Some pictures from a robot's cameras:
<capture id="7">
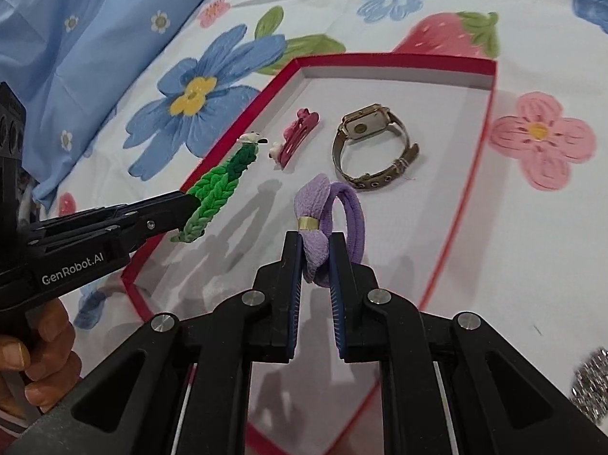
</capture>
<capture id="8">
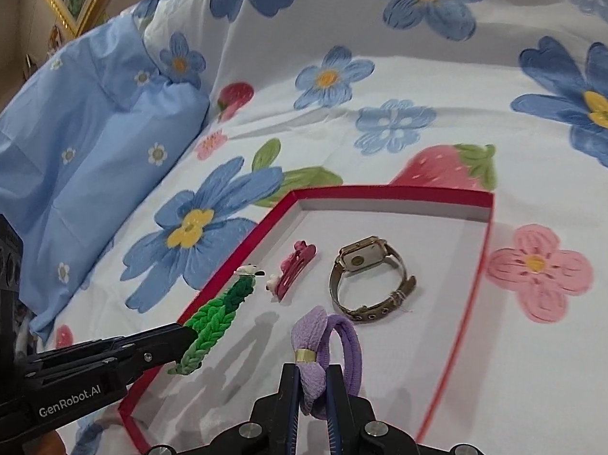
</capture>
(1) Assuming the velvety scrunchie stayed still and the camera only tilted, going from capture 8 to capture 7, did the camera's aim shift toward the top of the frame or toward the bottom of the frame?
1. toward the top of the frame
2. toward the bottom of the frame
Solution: 2.
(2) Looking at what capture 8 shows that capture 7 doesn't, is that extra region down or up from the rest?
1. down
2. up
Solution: 2.
